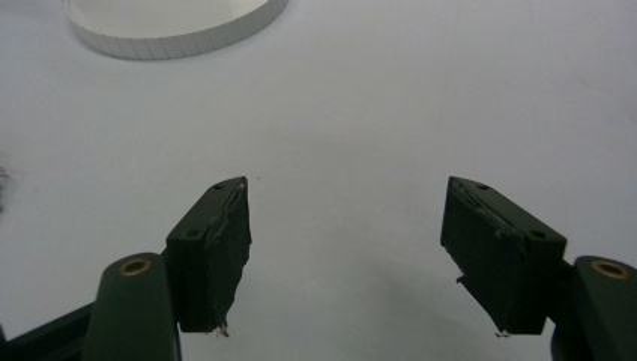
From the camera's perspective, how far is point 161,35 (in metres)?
0.207

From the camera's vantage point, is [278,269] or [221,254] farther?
[278,269]

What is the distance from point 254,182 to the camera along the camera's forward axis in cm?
15.6

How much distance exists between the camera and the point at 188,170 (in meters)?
0.162

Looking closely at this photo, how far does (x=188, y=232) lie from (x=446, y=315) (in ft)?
0.325

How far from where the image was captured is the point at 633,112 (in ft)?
0.577

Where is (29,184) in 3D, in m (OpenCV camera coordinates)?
(-0.142, 0.002, 0.160)

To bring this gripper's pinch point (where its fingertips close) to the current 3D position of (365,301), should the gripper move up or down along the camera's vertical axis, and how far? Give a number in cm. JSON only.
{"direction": "down", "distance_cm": 4.0}

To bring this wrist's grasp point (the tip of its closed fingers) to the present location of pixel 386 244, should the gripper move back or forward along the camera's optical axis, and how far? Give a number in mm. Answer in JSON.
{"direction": "forward", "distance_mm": 24}

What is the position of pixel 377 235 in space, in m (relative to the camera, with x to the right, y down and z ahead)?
(0.025, 0.024, 0.139)

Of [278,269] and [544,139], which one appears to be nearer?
[278,269]

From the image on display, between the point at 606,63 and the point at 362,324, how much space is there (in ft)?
0.717

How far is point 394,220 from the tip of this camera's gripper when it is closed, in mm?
41

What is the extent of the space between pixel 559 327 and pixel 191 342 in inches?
4.39

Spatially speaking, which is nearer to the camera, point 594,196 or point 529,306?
point 529,306

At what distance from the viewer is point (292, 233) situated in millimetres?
141

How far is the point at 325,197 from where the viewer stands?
151 millimetres

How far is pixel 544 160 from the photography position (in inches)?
6.28

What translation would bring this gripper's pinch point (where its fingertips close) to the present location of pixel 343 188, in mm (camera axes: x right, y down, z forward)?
(3, -3, 41)

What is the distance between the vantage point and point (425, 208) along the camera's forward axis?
0.146 metres

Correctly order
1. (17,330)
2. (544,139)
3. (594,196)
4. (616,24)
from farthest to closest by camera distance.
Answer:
1. (616,24)
2. (544,139)
3. (594,196)
4. (17,330)

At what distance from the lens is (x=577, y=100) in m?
0.182

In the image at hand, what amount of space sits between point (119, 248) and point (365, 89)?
0.150 m

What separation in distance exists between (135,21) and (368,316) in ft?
0.767

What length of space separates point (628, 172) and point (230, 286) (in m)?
0.187

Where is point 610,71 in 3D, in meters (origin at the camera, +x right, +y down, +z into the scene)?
(0.176, -0.065, 0.195)

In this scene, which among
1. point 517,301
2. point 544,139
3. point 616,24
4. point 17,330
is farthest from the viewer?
point 616,24
